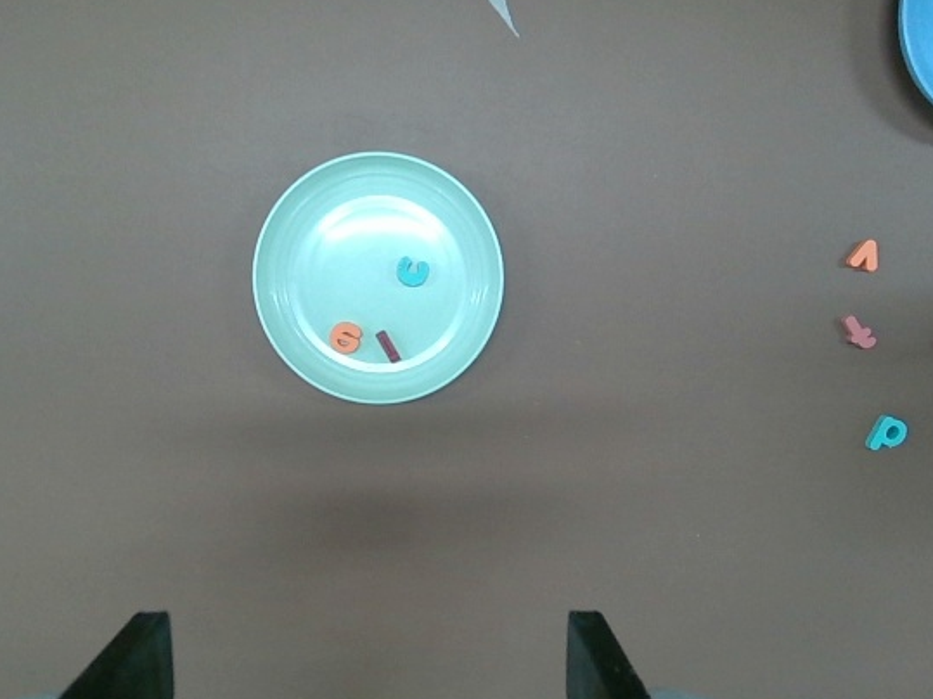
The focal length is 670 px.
Where is the round blue plate at pixel column 352, row 230 left-right relative to the gripper fingers, and how far?
A: right by 4.0 centimetres
B: left by 4.0 centimetres

B

After going 90 centimetres forward, am I still short of the round blue plate at pixel column 352, row 230?
A: Yes
B: No

B

Am I supposed to move up or down in my camera frame to point at the round blue plate at pixel column 352, row 230?
A: down
B: up

B

